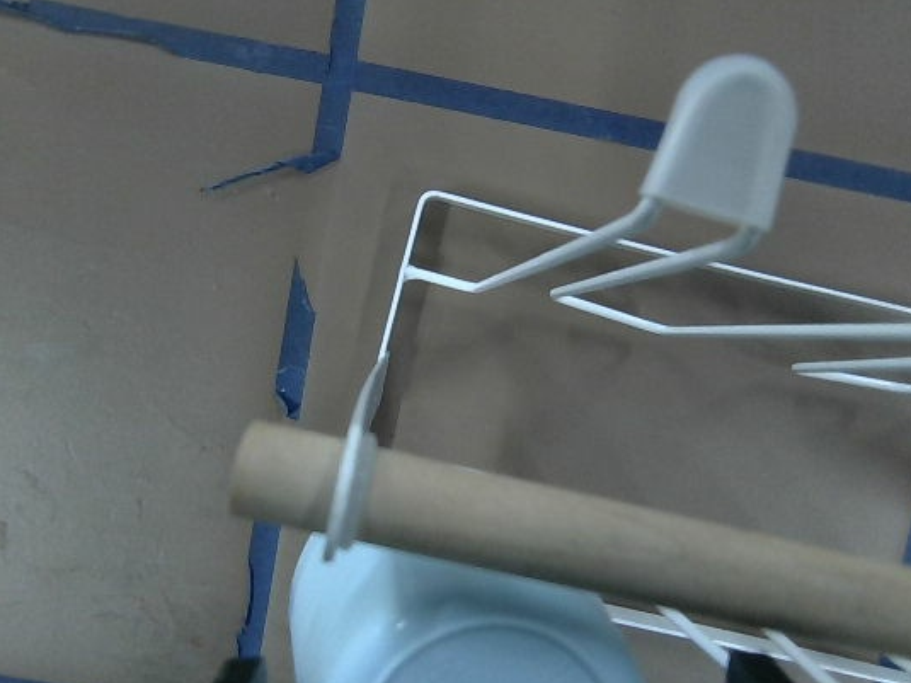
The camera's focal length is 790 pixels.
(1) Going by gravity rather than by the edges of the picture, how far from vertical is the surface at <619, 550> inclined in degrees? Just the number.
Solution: 77
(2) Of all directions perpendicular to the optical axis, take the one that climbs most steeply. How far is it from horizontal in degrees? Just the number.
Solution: 3
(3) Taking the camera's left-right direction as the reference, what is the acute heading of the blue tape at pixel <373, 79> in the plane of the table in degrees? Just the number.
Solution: 11
